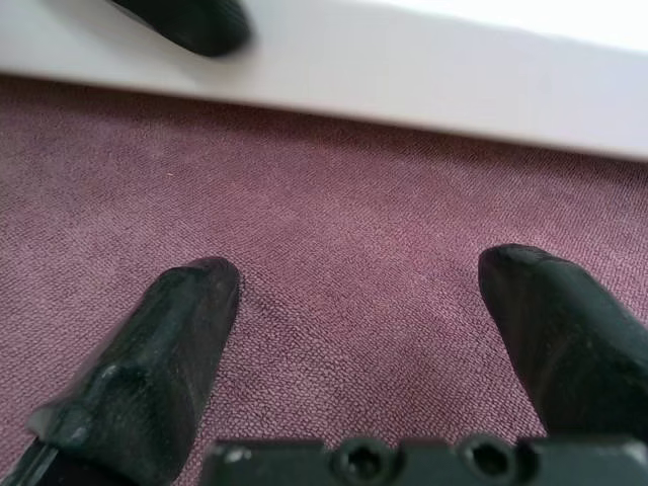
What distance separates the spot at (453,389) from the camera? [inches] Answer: 4.3
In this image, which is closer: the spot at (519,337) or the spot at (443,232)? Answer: spot at (519,337)
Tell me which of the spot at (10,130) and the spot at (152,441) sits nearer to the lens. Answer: spot at (152,441)
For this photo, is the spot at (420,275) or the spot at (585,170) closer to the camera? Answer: spot at (420,275)
